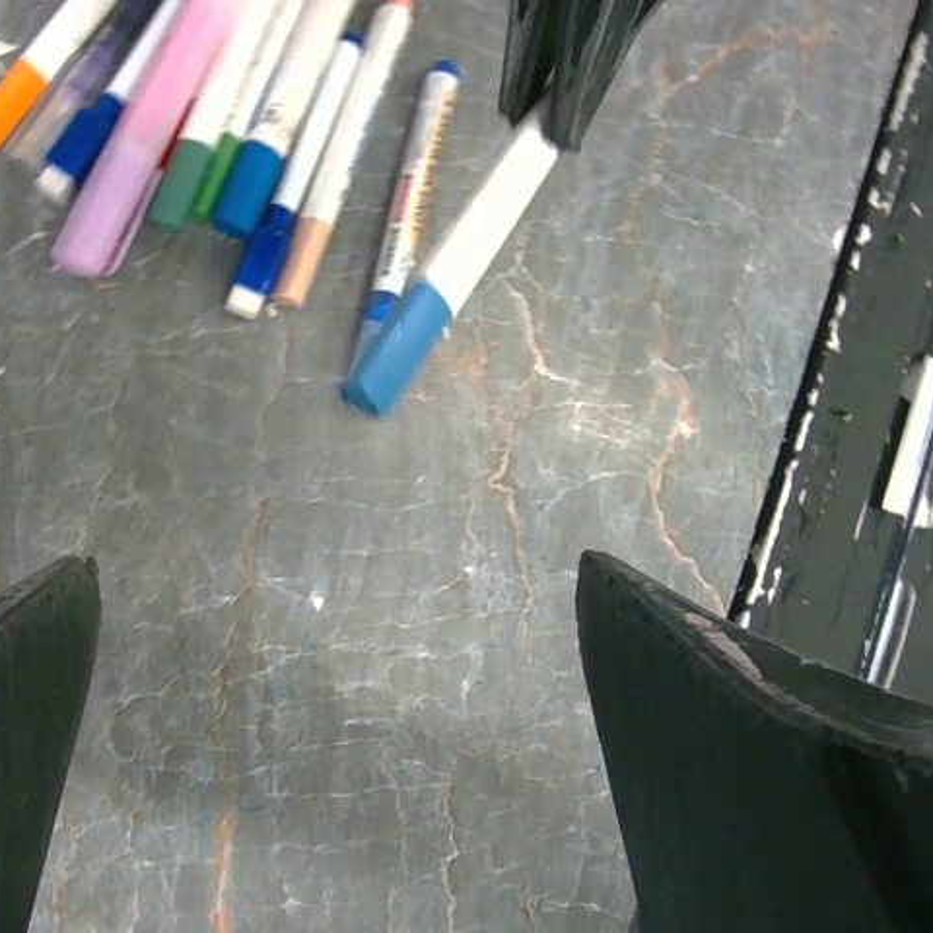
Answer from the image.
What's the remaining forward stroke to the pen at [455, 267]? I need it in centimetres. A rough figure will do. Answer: 7 cm
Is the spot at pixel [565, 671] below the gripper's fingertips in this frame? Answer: yes
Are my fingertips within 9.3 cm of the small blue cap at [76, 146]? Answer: no
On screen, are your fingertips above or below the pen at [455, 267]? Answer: below
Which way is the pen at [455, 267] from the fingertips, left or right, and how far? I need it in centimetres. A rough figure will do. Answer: right by 3 cm
